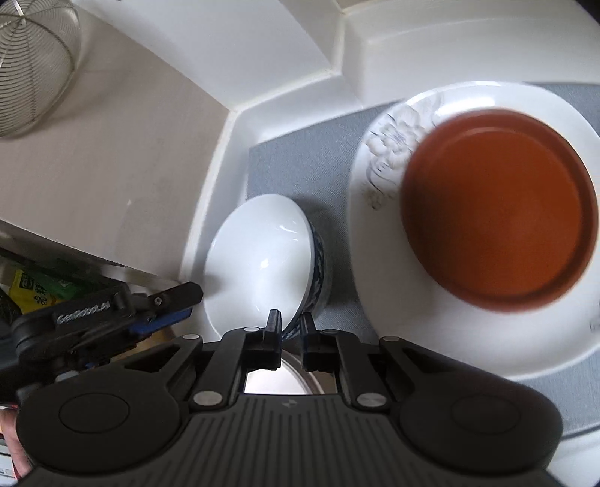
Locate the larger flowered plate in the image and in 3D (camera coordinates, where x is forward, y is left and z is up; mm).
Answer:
(390, 150), at (202, -81, 79)

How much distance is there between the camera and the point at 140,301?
0.542 feet

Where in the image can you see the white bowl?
[263, 259]

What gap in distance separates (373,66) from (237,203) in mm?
242

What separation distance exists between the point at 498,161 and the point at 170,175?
29.9cm

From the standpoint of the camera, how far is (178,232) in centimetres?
27.3

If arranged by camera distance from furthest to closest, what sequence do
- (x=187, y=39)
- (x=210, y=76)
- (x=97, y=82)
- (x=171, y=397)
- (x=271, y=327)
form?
(x=210, y=76) > (x=187, y=39) > (x=97, y=82) > (x=271, y=327) > (x=171, y=397)

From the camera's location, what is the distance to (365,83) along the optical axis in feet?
0.902

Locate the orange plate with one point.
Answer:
(499, 210)

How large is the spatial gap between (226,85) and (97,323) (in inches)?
10.95

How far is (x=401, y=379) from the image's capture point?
0.065 m

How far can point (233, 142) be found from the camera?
1.024 ft

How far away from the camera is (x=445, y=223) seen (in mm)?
176

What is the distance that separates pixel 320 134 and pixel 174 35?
0.194m

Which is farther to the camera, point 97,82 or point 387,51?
point 387,51

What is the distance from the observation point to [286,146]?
301 millimetres

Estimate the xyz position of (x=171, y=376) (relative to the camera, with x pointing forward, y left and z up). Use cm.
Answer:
(6.1, 3.0, -3.3)

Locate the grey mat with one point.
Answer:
(300,162)

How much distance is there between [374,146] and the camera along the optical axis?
20.3 centimetres

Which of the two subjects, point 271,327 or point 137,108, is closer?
point 271,327

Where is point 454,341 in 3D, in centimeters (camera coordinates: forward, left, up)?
(14.1, -10.1, -5.7)
